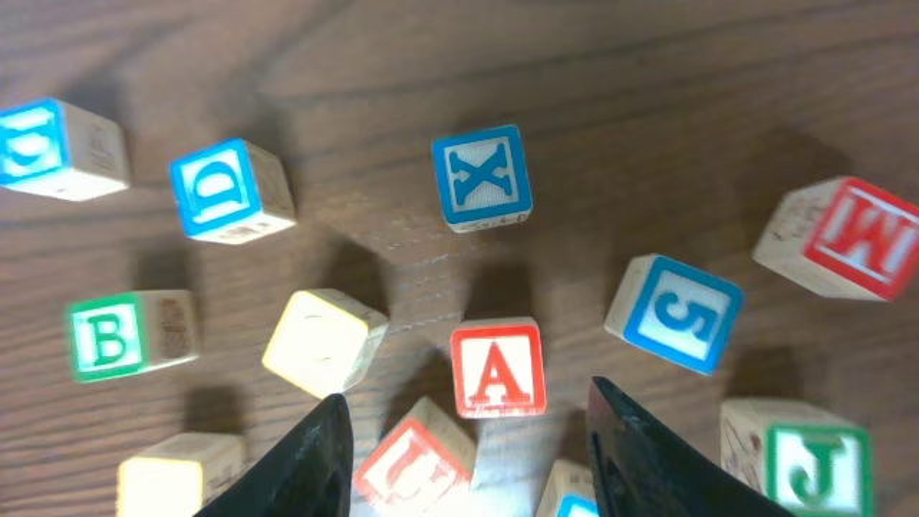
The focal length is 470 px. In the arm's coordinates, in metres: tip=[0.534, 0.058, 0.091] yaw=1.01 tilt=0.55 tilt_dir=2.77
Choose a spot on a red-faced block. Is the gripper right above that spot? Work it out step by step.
Red-faced block: at (496, 346)
Where the gripper would land: (475, 381)
Offset right in the image ≈ 0.006 m
Offset up in the image ≈ 0.012 m
Image right, in the arm's axes = (cos(yaw), sin(yaw)) = (cos(1.01), sin(1.01)) = (0.532, 0.847)
Image up, in the arm's axes = (-sin(yaw), cos(yaw)) = (-0.847, 0.532)
Move = offset right · image right + offset up · image up = 0.006 · (0.532, 0.847) + 0.012 · (-0.847, 0.532) = (-0.007, 0.011) m
Goal = tip + move = (0.534, 0.058) + (-0.007, 0.011) = (0.527, 0.069) m
Length of the move = √((-0.007)² + 0.011²) = 0.013 m
Lined up (within 0.02 m)? 0.013 < 0.02, so yes
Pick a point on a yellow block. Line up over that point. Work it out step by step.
Yellow block: at (330, 331)
Where the gripper would land: (475, 381)
Offset right in the image ≈ -0.051 m
Offset up in the image ≈ 0.017 m
Image right, in the arm's axes = (cos(yaw), sin(yaw)) = (cos(1.01), sin(1.01)) = (0.532, 0.847)
Image up, in the arm's axes = (-sin(yaw), cos(yaw)) = (-0.847, 0.532)
Move = offset right · image right + offset up · image up = -0.051 · (0.532, 0.847) + 0.017 · (-0.847, 0.532) = (-0.042, -0.034) m
Goal = tip + move = (0.534, 0.058) + (-0.042, -0.034) = (0.492, 0.024) m
Length of the move = √((-0.042)² + (-0.034)²) = 0.054 m
Lined up already (within 0.02 m)? 0.054 ≥ 0.02, so no
